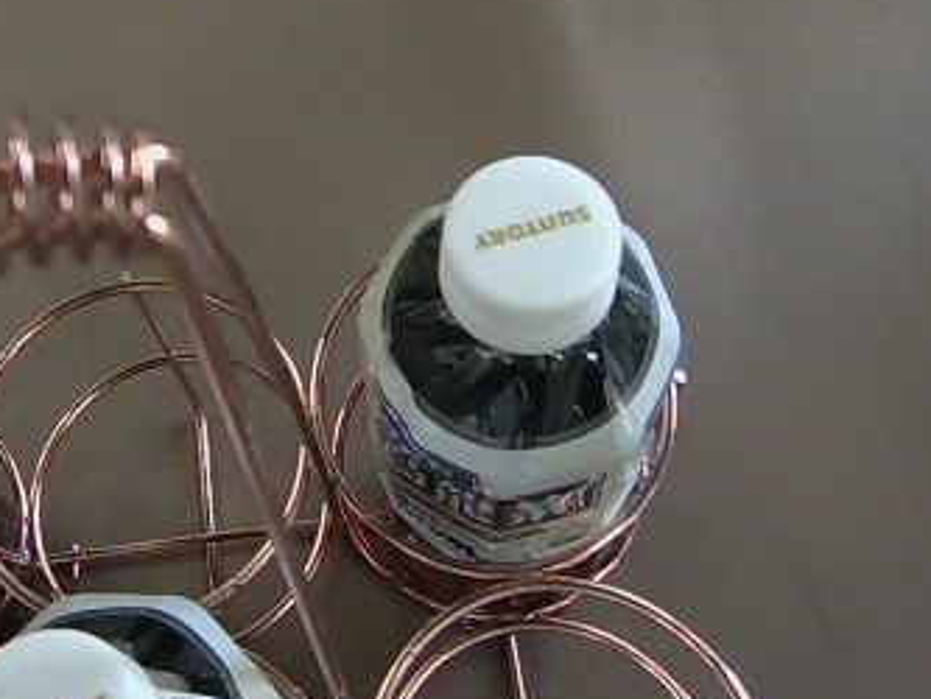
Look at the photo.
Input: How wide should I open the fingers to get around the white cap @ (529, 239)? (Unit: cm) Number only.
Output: 3.0
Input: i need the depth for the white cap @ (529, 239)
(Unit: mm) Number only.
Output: 219
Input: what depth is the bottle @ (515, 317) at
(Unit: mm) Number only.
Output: 220
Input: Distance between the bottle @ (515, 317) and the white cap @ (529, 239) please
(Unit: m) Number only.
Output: 0.013
